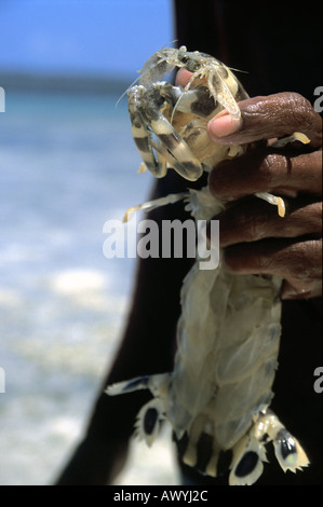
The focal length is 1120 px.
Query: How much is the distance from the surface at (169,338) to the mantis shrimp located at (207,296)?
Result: 111 mm.
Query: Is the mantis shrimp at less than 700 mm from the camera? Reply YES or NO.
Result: YES.
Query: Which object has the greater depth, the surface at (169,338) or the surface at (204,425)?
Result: The surface at (169,338).
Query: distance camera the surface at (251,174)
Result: 431 mm.
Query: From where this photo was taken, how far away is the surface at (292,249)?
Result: 452 mm.
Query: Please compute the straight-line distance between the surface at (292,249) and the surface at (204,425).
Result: 94 mm.
